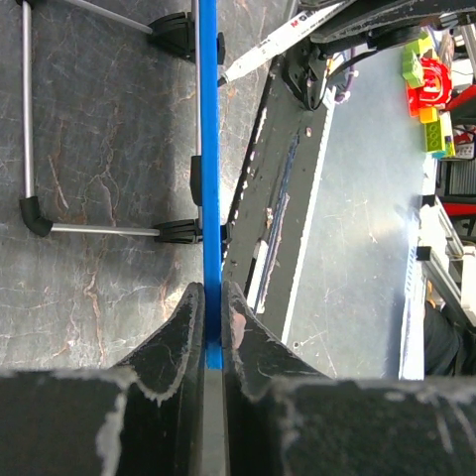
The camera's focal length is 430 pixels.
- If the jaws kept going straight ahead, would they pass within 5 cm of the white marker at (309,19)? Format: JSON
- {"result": false}
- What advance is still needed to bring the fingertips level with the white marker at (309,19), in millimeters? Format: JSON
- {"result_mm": 124}
